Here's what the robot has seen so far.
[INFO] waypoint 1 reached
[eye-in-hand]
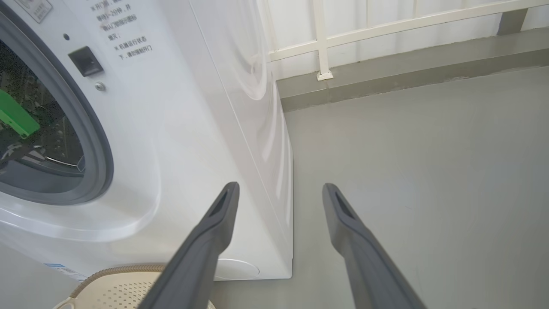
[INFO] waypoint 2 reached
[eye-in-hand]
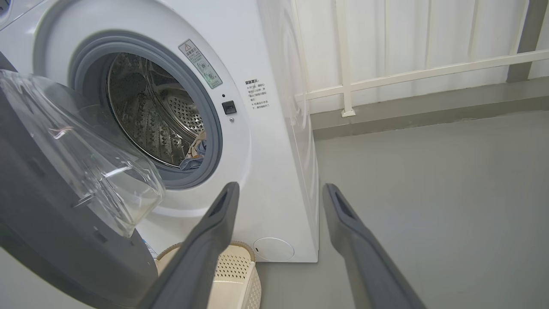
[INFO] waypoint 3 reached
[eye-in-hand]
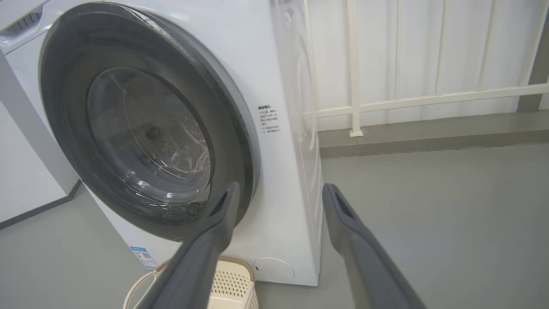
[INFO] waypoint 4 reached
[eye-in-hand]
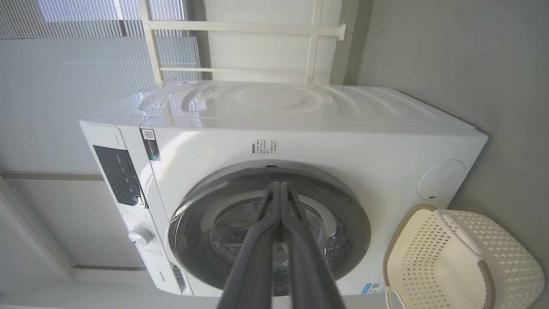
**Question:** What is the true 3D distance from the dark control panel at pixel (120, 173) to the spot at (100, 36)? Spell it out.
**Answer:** One hundred one centimetres

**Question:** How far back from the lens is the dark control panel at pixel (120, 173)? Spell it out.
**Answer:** Forty-two centimetres

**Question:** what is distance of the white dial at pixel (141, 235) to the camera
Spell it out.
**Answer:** Fifty centimetres

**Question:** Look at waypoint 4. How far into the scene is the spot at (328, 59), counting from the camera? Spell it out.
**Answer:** One hundred eight centimetres

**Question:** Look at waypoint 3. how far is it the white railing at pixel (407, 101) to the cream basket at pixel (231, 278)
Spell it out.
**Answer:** One hundred six centimetres

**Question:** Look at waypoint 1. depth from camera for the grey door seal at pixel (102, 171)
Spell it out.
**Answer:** Twenty-six centimetres

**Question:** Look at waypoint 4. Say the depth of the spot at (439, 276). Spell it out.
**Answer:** Fifty-one centimetres

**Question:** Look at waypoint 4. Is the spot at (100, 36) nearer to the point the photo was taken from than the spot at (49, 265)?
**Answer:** Yep

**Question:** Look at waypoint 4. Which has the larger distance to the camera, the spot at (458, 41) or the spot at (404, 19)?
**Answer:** The spot at (404, 19)

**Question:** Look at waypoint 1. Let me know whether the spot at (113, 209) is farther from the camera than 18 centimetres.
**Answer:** Yep

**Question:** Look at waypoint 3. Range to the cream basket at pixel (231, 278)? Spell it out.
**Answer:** Fifty-one centimetres

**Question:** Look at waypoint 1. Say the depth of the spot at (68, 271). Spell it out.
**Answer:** Forty-six centimetres

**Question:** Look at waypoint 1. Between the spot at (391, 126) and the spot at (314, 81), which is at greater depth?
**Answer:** The spot at (314, 81)

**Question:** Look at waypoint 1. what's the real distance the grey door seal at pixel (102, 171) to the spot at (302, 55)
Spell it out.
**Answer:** Eighty-six centimetres

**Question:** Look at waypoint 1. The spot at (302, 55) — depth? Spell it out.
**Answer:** Ninety centimetres

